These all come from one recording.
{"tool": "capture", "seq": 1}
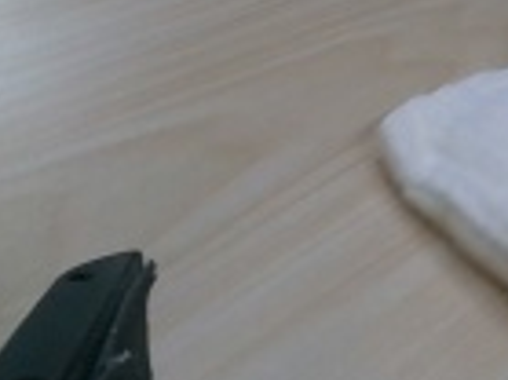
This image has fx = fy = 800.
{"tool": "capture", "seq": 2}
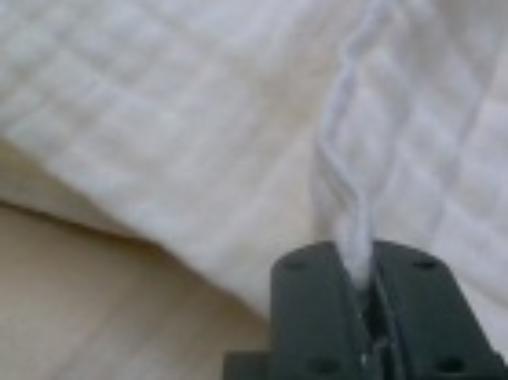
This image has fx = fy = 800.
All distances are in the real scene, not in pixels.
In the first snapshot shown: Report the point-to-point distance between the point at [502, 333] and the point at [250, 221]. 68 millimetres.
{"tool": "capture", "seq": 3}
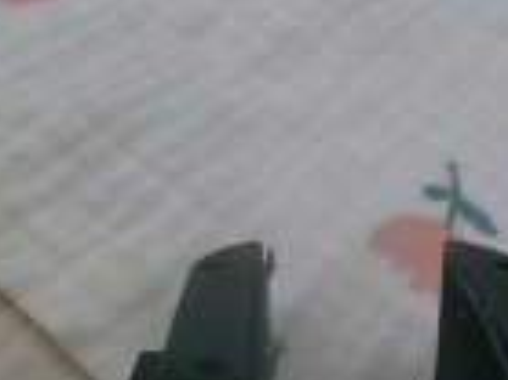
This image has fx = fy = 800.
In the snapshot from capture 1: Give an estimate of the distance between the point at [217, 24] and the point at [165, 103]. 43 millimetres.
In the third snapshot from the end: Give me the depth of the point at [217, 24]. 259 millimetres.
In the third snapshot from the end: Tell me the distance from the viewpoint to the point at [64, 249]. 189 millimetres.
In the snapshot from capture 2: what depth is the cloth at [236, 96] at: 125 millimetres.
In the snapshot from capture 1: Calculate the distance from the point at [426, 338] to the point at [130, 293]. 110 millimetres.
